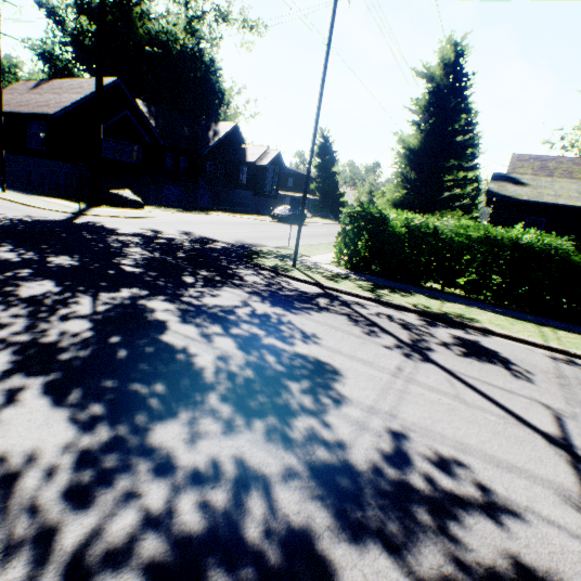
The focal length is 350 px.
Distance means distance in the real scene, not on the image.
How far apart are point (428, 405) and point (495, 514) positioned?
1.65 meters

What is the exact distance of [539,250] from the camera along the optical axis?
10406 mm

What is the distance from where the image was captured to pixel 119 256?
10.1m

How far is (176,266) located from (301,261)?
5121 mm

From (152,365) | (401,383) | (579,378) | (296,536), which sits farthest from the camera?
(579,378)

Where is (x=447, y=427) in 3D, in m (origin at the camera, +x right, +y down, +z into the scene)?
(1.90, 1.66, 4.31)

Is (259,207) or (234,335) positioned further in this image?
(259,207)

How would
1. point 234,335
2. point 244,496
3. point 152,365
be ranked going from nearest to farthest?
point 244,496, point 152,365, point 234,335

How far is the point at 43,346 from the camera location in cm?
467

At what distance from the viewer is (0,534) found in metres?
2.29

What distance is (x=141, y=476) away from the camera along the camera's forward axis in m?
2.90

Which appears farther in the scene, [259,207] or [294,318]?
[259,207]

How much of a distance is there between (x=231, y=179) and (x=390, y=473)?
43602 mm

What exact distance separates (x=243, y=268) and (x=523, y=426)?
8.32 m

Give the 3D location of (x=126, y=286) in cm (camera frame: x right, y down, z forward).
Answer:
(-361, -9, 757)

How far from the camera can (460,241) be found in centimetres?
1140

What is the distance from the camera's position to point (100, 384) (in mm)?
4018

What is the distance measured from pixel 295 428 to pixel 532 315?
988 centimetres

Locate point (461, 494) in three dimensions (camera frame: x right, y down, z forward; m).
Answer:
(1.57, 1.87, 3.29)

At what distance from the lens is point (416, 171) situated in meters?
17.3

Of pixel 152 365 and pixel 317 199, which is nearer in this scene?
pixel 152 365

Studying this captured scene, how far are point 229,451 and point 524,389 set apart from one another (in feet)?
16.2

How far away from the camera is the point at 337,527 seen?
2.76m
